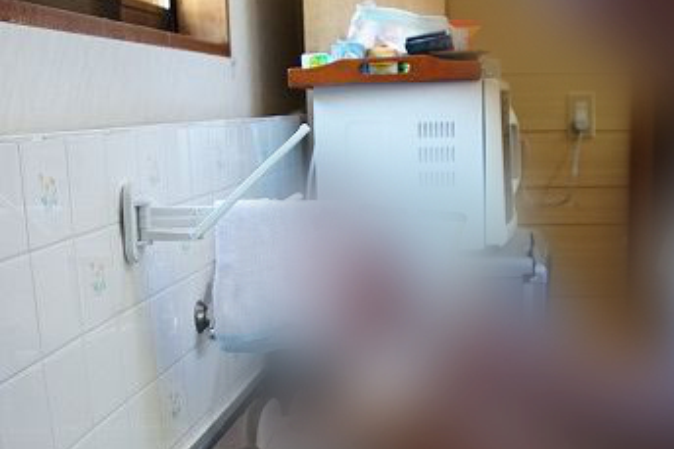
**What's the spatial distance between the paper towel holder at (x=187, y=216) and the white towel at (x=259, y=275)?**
~0.16 m

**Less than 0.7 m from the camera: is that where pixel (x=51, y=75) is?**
no

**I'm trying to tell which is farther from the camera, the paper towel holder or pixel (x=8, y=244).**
the paper towel holder

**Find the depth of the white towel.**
~1.82 m

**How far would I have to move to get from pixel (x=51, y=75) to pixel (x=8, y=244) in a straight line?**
~0.22 m

